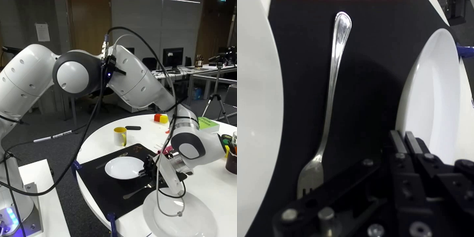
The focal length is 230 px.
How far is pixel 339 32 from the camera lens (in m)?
0.191

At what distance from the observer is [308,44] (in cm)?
17.0

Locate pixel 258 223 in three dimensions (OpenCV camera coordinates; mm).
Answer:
(-64, 69, 148)

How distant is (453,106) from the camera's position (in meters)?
0.285

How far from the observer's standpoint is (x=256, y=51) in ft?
0.403

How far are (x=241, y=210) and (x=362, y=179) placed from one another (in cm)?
6.9

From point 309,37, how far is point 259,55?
0.057 m

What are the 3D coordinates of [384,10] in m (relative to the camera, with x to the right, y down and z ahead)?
(0.031, -0.116, 0.242)

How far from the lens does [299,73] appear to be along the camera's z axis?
0.545 ft

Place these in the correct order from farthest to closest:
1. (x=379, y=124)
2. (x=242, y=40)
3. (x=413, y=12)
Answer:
(x=413, y=12), (x=379, y=124), (x=242, y=40)

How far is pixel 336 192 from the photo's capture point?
98 mm

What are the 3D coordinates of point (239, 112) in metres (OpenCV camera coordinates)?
(-0.061, -0.003, 0.120)

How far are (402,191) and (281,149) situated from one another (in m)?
0.099

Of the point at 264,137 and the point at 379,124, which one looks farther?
the point at 379,124

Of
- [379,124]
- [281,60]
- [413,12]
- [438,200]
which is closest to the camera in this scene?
[438,200]

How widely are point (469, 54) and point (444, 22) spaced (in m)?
0.096

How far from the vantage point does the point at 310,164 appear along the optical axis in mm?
175

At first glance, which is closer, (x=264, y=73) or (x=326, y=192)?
(x=326, y=192)

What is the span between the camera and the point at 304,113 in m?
0.171

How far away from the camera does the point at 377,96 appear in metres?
0.239

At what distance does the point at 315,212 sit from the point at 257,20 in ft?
0.336

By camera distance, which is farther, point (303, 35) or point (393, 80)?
point (393, 80)
